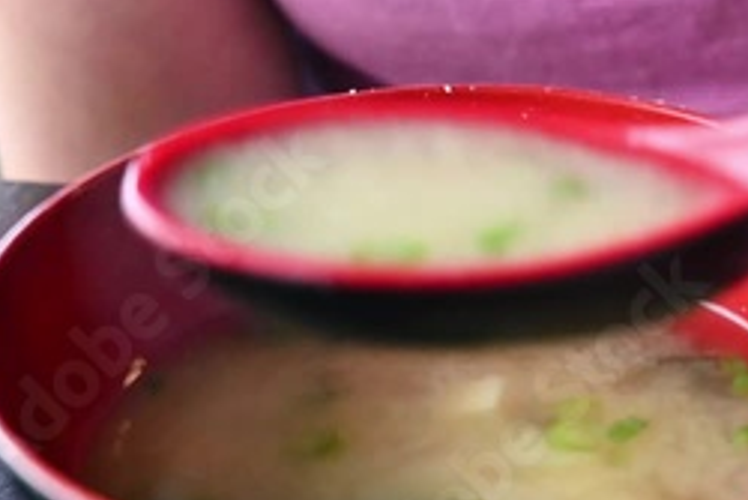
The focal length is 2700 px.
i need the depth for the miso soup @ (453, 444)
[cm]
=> 30.6 centimeters
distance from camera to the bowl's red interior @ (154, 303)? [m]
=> 0.329 meters
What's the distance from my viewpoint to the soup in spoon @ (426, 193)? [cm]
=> 31.0 centimeters
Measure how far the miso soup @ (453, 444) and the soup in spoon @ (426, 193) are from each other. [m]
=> 0.029 meters
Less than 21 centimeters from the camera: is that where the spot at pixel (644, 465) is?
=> no
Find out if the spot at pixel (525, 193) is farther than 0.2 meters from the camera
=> yes
